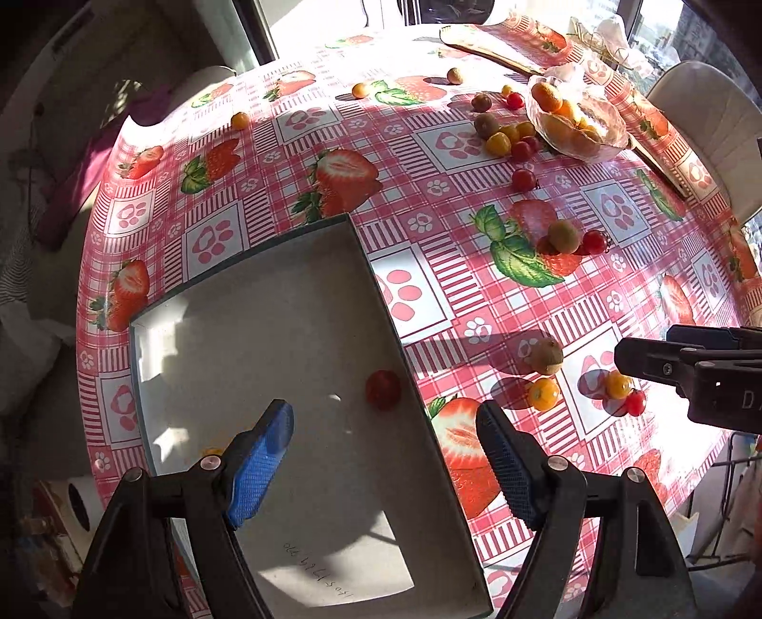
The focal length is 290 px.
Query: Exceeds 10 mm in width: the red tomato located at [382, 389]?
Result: yep
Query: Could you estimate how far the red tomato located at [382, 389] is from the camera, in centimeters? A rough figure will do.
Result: 17 cm
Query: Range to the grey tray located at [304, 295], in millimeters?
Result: 212 mm
